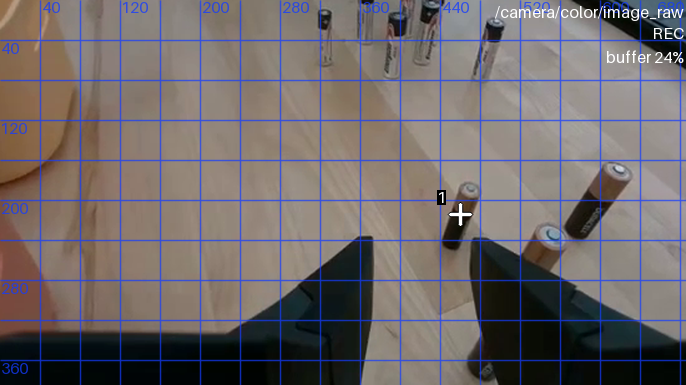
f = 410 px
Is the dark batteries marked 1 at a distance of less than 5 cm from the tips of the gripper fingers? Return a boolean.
False

